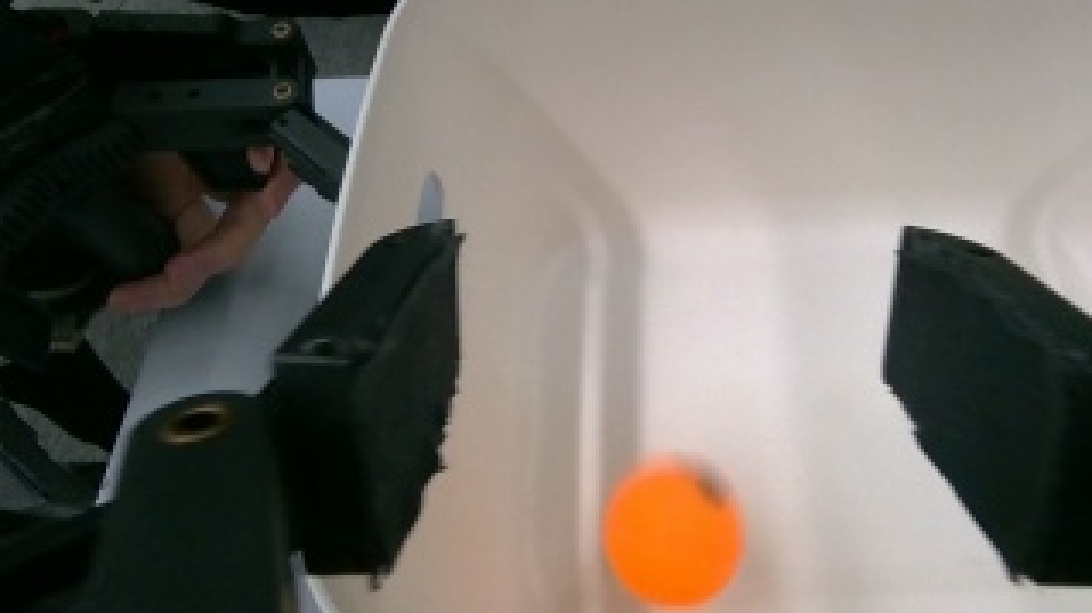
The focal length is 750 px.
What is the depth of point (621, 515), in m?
0.23
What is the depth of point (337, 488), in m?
0.07
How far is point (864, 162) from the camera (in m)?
0.29
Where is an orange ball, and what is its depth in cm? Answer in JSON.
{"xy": [676, 518], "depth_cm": 23.3}
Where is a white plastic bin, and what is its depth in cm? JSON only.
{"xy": [696, 101], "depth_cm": 26.3}
